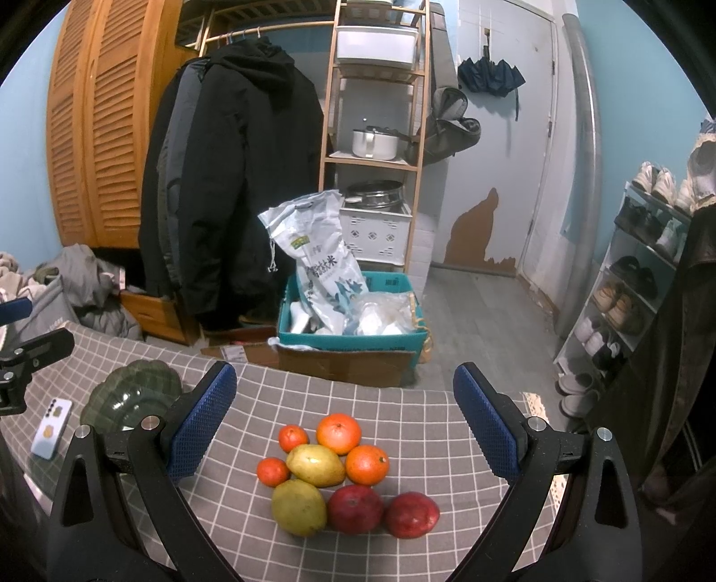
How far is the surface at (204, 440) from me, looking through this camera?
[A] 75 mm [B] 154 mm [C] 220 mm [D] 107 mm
A

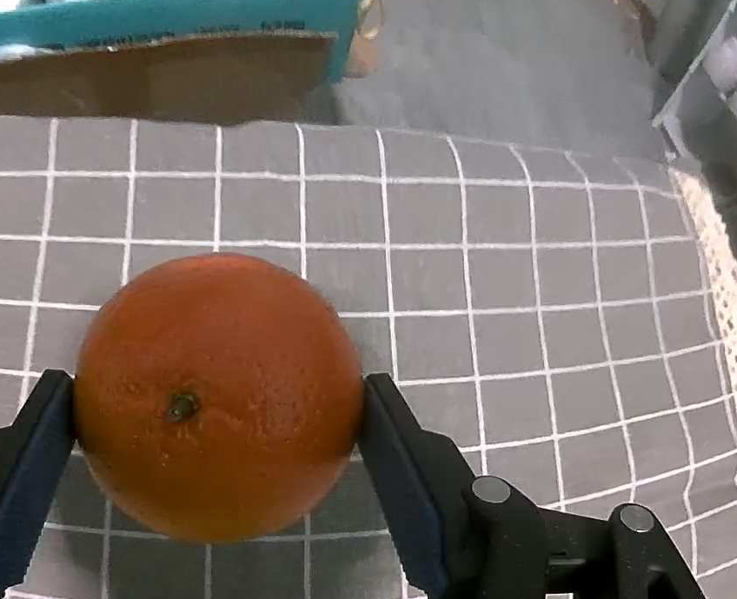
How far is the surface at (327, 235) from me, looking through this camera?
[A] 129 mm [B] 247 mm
B

